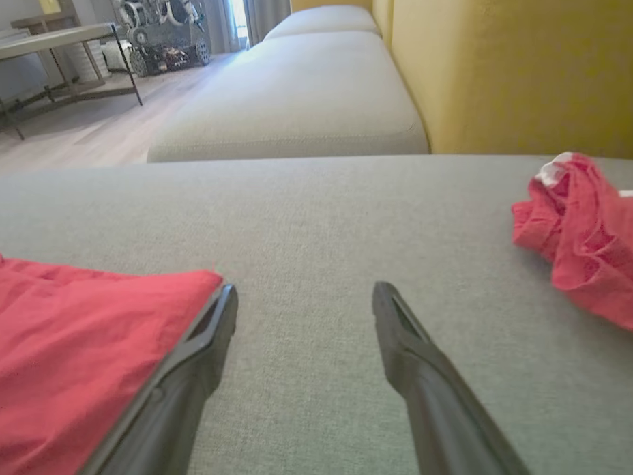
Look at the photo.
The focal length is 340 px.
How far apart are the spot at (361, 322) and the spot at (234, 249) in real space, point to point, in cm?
The vector from the spot at (361, 322) to the spot at (234, 249) has a length of 13.0 cm.

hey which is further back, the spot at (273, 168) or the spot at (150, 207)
In this photo, of the spot at (273, 168) and the spot at (150, 207), the more distant one is the spot at (273, 168).

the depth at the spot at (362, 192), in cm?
The depth of the spot at (362, 192) is 35.5 cm.

